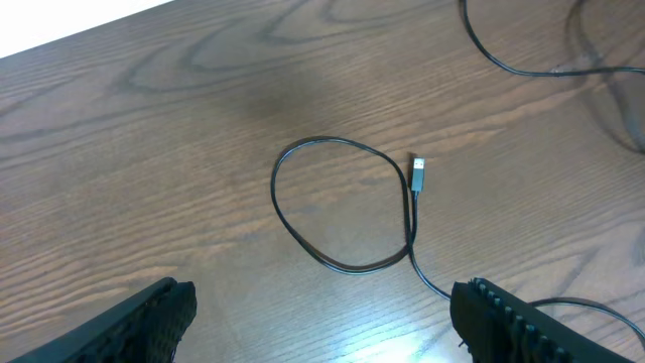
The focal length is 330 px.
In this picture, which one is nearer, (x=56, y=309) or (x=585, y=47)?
(x=56, y=309)

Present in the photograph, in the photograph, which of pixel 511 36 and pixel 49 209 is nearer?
pixel 49 209

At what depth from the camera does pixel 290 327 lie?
375mm

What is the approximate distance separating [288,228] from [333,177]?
0.08m

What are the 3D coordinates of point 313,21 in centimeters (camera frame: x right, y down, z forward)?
(-1.5, -22.4, 45.6)

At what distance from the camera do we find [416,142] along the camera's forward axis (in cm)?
42.3

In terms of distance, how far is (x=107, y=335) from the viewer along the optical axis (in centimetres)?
6.3

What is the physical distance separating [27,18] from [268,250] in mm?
415

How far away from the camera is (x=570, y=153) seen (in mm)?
425

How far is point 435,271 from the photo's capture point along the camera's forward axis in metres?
0.39

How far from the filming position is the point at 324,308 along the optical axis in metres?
0.38

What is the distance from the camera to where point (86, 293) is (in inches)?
14.80

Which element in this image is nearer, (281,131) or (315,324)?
(315,324)

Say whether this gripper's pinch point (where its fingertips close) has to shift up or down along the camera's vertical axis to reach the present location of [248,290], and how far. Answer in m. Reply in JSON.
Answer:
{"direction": "down", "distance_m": 0.093}

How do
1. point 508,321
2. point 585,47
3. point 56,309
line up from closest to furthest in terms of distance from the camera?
point 508,321, point 56,309, point 585,47

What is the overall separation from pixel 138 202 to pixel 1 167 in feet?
0.59

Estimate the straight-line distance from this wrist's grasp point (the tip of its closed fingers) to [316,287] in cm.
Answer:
30.3

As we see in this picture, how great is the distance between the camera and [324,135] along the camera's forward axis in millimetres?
422

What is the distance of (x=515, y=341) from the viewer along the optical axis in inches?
2.81

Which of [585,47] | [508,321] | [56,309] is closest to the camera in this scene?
[508,321]

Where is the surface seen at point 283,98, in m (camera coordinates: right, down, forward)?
(-0.054, -0.110, 0.431)

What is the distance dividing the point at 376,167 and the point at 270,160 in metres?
0.13

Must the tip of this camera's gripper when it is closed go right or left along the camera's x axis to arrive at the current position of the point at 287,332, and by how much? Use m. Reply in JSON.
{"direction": "left", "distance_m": 0.042}

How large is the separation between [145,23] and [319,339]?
0.47m

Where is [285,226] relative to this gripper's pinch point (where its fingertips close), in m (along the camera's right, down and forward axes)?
(-0.046, 0.020, 0.302)

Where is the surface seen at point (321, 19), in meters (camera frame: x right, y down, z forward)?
(-0.004, -0.227, 0.457)

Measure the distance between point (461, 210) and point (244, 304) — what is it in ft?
0.93
